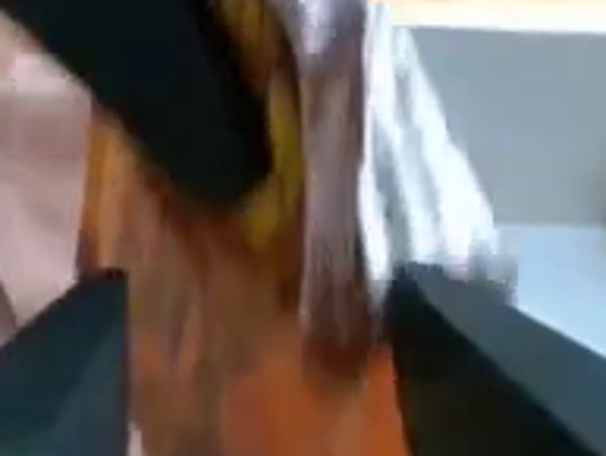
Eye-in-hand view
Input: How far does the point at x=61, y=234 lie from the point of view of this shot? In centimetres, please. Answer in JSON.
Output: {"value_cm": 31.8}
Input: Depth estimate for the point at x=324, y=36, please. In centimetres, please. Answer in JSON.
Output: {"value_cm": 11.5}
Input: Say the depth of the point at x=485, y=438. In centimetres, please. Answer in JSON.
Output: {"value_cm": 8.6}
Input: From this vantage point, how far off is the point at x=1, y=268? In centimetres, please. Answer in JSON.
Output: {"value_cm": 30.7}
